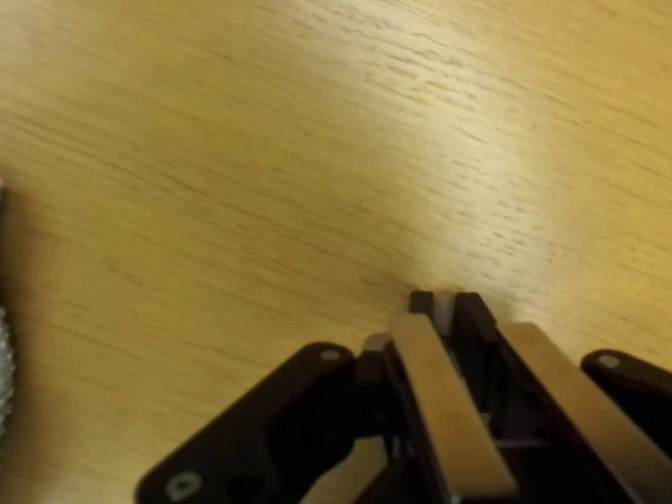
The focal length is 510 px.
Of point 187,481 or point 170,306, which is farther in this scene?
point 170,306

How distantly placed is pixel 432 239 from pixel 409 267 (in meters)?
0.012

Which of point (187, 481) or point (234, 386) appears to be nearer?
point (187, 481)

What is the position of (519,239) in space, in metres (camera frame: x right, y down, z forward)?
(0.063, -0.004, 0.173)

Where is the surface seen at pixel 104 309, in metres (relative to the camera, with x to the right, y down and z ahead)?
(-0.076, 0.019, 0.171)

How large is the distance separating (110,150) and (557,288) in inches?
6.12

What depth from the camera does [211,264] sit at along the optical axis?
17.1 cm

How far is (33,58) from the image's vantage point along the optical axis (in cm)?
16.4

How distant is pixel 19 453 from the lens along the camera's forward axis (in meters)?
0.174

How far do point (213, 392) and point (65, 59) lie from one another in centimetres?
11.7

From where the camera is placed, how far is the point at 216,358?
173mm

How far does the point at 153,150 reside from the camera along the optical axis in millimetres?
168

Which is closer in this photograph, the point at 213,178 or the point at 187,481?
the point at 187,481

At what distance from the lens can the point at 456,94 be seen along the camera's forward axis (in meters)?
0.169

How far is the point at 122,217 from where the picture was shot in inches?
6.65

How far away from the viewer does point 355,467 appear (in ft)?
0.583

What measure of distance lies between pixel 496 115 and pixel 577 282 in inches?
2.50

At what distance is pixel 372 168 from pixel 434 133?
0.024 meters

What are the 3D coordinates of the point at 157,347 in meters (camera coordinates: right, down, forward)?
(-0.059, 0.032, 0.172)

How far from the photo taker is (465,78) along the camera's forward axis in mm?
169

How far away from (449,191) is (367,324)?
0.053 meters
